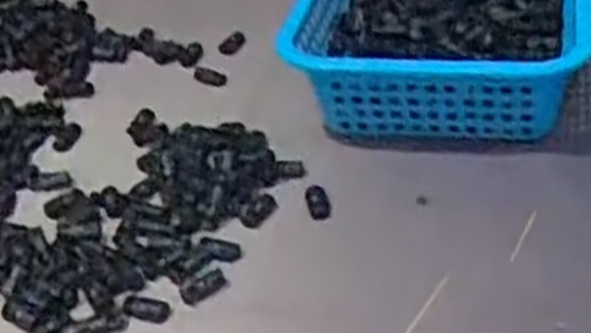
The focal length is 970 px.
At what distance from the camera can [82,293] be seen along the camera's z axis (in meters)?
0.60

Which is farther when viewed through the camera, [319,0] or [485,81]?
[319,0]

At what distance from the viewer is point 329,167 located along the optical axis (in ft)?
2.25

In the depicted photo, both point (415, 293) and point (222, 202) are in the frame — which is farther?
point (222, 202)

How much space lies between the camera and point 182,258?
0.62 meters

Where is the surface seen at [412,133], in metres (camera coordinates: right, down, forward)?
(0.085, -0.024, 0.697)

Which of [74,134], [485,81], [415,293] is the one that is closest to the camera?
[415,293]

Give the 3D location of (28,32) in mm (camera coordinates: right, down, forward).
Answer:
(-234, -119, 904)

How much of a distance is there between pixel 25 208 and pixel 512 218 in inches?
12.94

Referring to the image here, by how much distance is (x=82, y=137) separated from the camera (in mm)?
757

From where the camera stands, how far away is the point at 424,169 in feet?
2.22

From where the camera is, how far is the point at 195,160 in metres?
0.69

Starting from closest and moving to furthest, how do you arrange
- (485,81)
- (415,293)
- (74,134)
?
(415,293), (485,81), (74,134)

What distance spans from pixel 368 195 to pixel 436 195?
0.05 metres

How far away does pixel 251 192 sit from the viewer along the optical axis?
66.6 centimetres

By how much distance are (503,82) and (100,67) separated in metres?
0.37

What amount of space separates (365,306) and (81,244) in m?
0.19

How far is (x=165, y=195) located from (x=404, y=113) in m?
0.17

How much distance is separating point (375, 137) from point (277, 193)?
9.0 cm

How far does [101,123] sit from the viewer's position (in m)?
0.77

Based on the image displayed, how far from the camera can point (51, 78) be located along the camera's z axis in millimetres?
849

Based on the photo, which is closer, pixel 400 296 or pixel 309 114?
pixel 400 296

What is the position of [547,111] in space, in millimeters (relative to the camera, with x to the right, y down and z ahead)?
(175, -38, 657)
